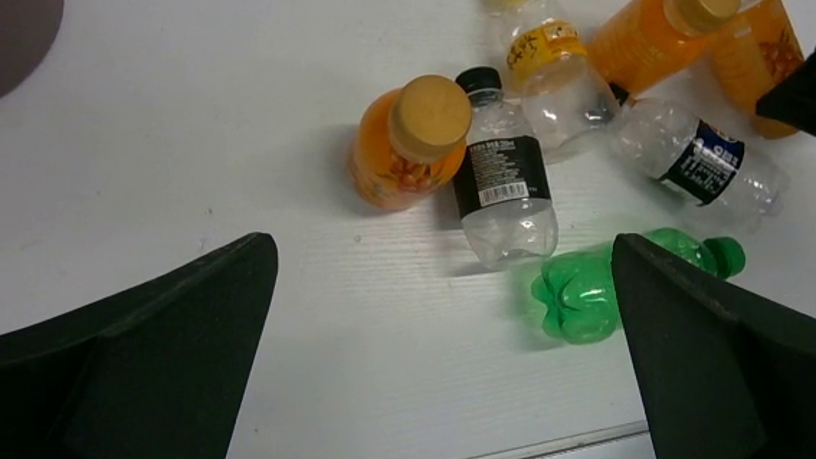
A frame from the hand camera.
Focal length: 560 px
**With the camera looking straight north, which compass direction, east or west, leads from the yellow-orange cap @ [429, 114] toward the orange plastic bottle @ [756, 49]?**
east

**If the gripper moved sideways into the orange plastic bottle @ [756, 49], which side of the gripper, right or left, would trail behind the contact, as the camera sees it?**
left

